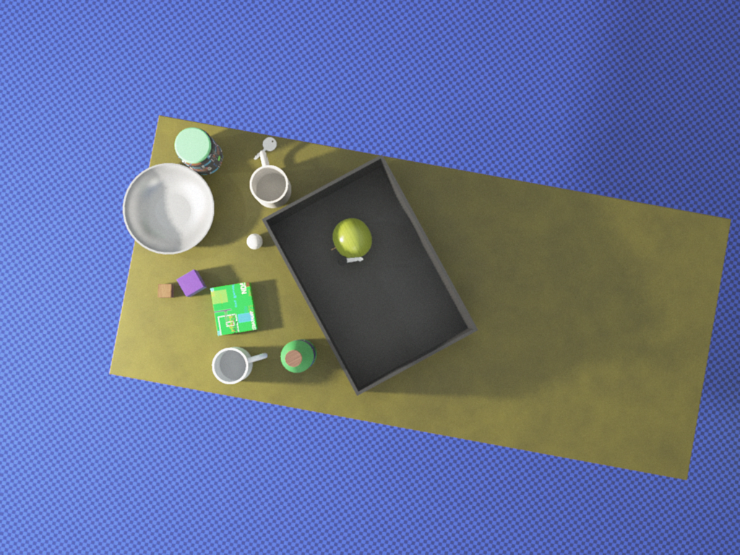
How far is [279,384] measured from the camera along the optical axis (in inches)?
81.39

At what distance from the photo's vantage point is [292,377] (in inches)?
81.41

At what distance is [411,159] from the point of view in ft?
9.47

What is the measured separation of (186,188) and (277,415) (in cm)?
97.0

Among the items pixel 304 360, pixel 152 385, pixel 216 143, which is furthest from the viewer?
pixel 152 385

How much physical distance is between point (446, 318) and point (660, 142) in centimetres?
114.6

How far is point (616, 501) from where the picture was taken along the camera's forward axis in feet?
9.35

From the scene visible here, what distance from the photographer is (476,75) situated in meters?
2.90

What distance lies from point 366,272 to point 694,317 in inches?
26.16

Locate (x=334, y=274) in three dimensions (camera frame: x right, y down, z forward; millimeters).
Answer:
(-72, -7, 2073)

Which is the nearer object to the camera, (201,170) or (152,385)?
(201,170)

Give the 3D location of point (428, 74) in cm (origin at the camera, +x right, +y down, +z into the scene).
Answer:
(16.5, -57.0, 289.7)

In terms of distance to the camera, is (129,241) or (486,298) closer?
(486,298)

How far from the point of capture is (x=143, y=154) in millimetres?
2888

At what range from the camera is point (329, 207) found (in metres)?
2.08

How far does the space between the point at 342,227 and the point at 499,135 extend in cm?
102.1

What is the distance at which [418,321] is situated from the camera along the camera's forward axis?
2069mm
